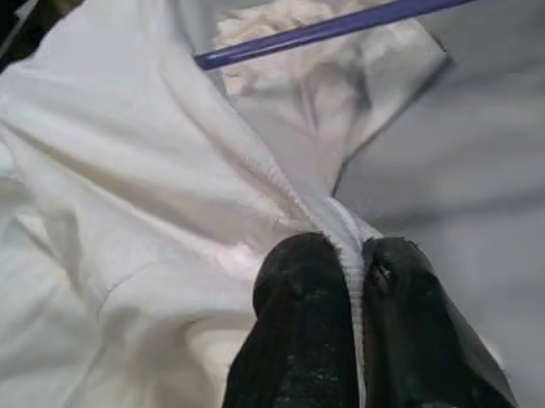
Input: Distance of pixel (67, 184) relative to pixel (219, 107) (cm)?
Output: 6.4
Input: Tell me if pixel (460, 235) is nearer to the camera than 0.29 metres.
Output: yep
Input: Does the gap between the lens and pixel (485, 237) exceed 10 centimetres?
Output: yep
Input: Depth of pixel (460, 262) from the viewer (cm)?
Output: 20.4
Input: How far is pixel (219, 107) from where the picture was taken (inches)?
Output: 5.4
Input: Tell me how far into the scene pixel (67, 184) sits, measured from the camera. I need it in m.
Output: 0.171
